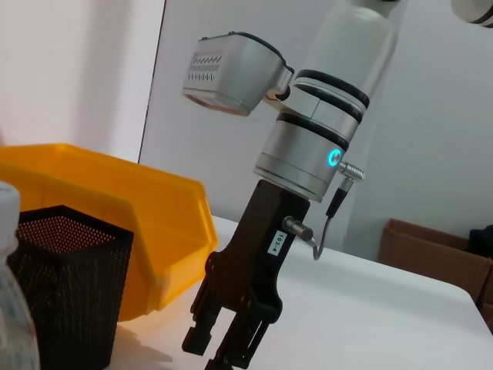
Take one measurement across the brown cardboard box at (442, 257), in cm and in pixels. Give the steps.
Real size: about 60.6 cm
Edges: (383, 233), (486, 276)
Apparent size = sqrt((486 - 383)^2 + (276 - 233)^2) = 112 px
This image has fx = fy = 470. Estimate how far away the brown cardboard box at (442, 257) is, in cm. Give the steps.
Distance = focal length * real size / apparent size = 470 * 60.6 / 112 = 254.3 cm
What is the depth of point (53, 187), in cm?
39.5
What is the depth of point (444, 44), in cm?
275.9
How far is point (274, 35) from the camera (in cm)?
78.2
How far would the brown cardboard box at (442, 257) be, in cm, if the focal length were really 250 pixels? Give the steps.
Distance = focal length * real size / apparent size = 250 * 60.6 / 112 = 135.3 cm
